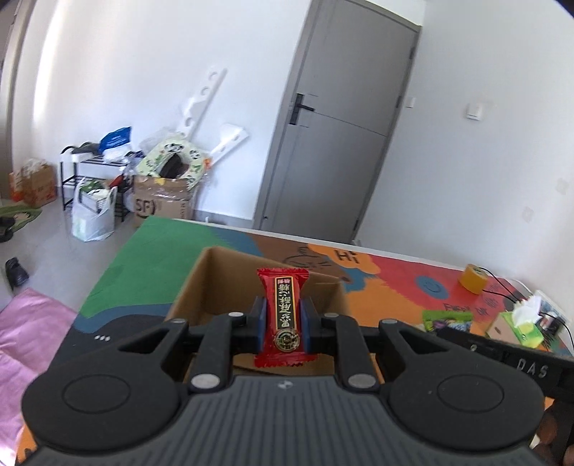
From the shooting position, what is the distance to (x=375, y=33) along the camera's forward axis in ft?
4.745

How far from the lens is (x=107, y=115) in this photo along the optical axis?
1.529 m

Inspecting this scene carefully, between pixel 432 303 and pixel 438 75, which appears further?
pixel 438 75

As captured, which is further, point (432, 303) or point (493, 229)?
point (493, 229)

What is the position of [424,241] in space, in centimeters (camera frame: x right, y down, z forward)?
(79.1, 0.5, 136.0)

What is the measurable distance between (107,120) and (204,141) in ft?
2.696

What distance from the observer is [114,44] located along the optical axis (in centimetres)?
126.4

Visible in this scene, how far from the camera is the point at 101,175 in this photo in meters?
1.637

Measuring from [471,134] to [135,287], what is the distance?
1.490 metres

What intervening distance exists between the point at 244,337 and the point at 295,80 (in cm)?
188.7

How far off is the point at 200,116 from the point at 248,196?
69.5 cm

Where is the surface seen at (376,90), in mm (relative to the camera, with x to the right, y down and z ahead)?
(688, -1111, 1672)

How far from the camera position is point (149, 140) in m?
1.419

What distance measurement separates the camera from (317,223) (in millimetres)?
2156

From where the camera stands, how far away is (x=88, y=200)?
4.472 feet

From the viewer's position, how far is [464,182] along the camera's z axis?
1.091 metres

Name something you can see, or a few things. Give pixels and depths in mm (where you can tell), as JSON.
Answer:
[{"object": "open cardboard box", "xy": [201, 283]}, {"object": "bench", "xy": [150, 257], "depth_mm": 398}, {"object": "red snack packet", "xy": [283, 315], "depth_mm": 134}]

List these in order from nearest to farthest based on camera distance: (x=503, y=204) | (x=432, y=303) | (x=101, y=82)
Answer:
(x=432, y=303)
(x=503, y=204)
(x=101, y=82)
